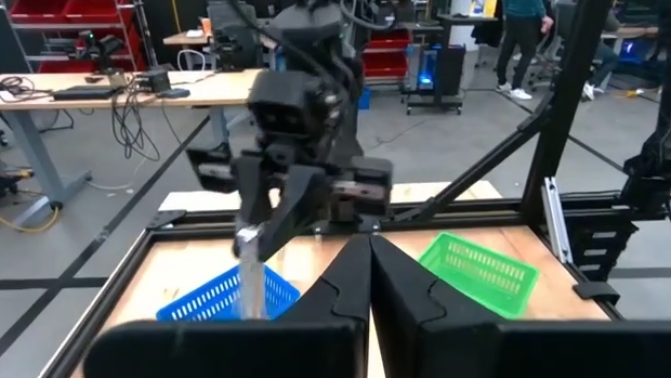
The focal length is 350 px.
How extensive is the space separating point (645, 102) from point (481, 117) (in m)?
2.268

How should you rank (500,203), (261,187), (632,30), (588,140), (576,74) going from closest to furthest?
(261,187)
(576,74)
(500,203)
(588,140)
(632,30)

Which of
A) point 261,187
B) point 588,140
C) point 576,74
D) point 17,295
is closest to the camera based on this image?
point 261,187

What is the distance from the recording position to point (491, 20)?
3.519 meters

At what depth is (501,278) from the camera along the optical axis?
53.4cm

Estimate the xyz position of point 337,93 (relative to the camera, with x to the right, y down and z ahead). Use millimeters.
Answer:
(1, -83, 307)

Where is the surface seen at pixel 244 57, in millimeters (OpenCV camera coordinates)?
(-644, -922, 2471)

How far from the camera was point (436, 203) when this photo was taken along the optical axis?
65.4 centimetres

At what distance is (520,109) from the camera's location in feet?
12.924

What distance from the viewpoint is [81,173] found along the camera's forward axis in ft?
8.794

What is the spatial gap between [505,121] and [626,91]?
2.252 m

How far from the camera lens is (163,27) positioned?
3.839m

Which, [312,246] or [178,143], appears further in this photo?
[178,143]

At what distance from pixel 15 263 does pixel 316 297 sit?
249.8 centimetres

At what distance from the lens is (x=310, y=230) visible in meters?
0.669

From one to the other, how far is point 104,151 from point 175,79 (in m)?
1.531

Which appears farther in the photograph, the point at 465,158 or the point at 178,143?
the point at 178,143

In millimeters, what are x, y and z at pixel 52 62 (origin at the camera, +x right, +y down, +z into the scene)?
(-3029, -1355, 3739)

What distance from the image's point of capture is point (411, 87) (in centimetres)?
407.9

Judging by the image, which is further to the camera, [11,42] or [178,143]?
[11,42]

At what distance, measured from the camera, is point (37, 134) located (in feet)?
7.075

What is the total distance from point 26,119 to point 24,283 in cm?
99.5

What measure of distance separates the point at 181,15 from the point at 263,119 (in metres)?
4.296
